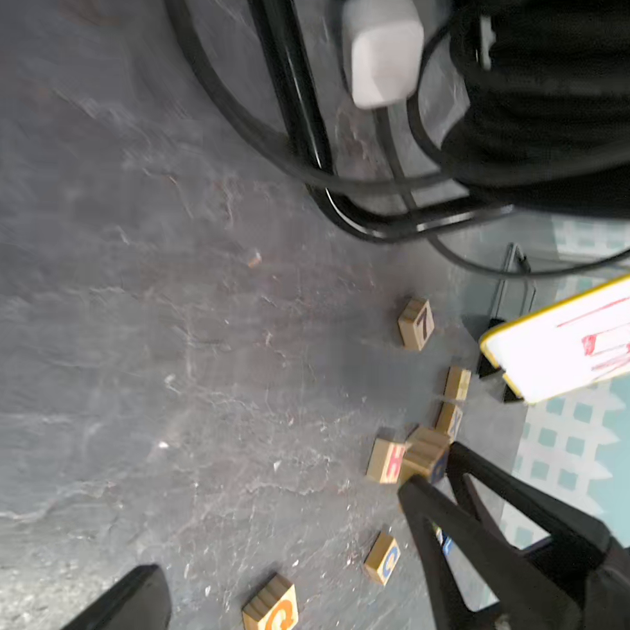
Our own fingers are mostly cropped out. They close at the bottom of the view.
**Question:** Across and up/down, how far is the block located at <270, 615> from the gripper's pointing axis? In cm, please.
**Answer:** You'd move 5.8 cm left and 15.2 cm down.

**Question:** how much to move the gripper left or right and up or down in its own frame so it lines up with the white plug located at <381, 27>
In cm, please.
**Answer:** Shift 0.5 cm right and 12.3 cm up.

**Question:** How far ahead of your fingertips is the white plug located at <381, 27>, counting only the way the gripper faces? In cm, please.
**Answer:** Approx. 18.1 cm.

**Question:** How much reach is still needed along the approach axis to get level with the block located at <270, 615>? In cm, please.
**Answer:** 9.4 cm from the fingertips.

